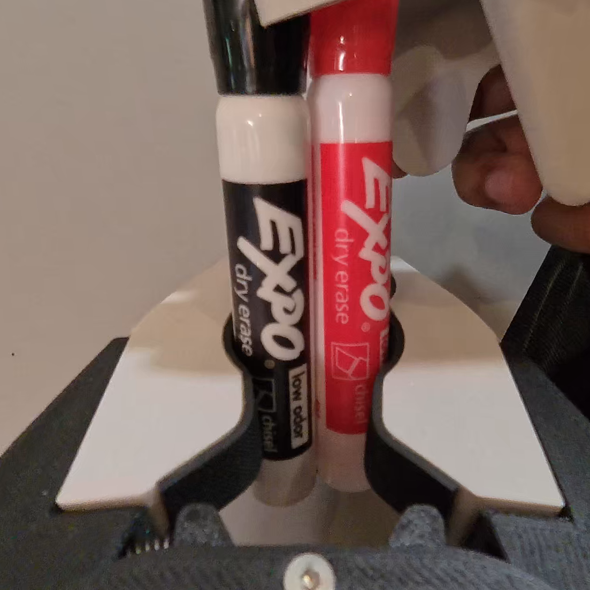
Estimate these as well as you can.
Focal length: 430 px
The spot at x=383, y=77 appears at a camera distance of 0.074 m.
From the lens, the spot at x=519, y=432 is about 0.071 m away.
The camera sees the spot at x=321, y=188 at a depth of 0.081 m.
Behind the spot at x=247, y=423, at a greater camera distance, sits the spot at x=79, y=168, by 0.111 m.
The camera sees the spot at x=142, y=434 at a depth of 0.074 m.
The camera is separated from the spot at x=460, y=71 by 0.112 m.
The direct distance between the spot at x=519, y=432 and the spot at x=383, y=77 works out to 0.065 m.
